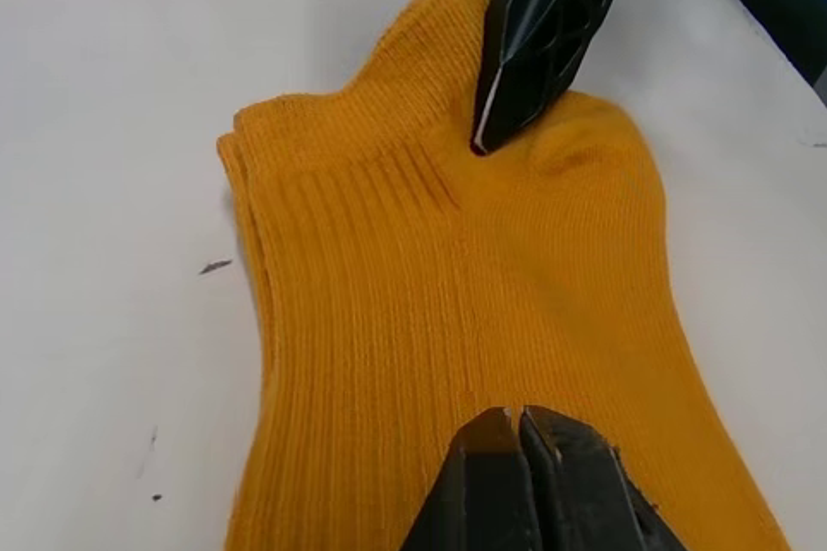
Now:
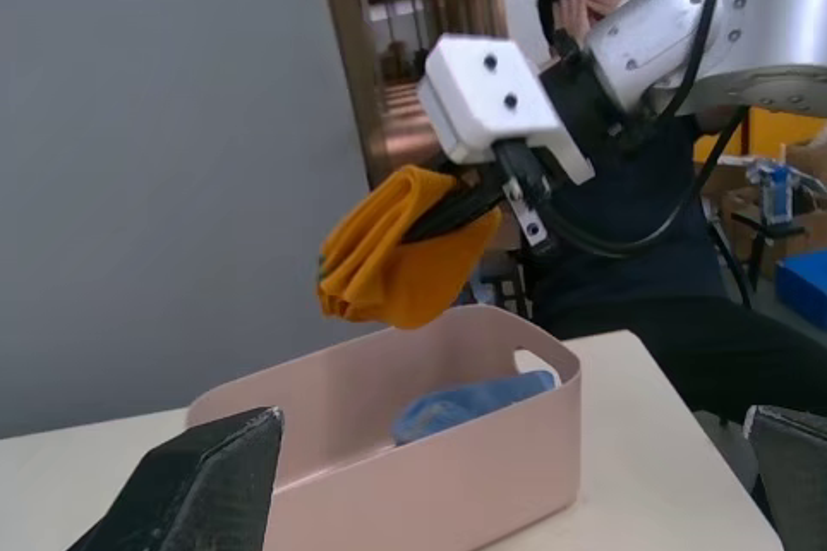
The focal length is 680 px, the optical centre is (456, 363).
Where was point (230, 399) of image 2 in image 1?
out of view
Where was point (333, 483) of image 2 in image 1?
out of view
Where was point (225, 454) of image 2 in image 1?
on the gripper
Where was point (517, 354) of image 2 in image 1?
out of view
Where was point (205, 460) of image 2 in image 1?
on the gripper
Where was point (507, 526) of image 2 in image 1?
out of view
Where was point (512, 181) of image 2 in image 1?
out of view
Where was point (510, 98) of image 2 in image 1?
out of view
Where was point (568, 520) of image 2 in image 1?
out of view
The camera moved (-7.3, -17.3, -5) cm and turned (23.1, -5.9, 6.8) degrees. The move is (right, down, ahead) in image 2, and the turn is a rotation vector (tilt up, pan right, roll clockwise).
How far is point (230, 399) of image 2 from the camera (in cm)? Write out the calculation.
In image 1: out of view, so can't triangulate
Estimated depth: about 46.5 cm
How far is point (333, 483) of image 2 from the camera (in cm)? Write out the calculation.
In image 1: out of view, so can't triangulate
Estimated depth: about 34.6 cm
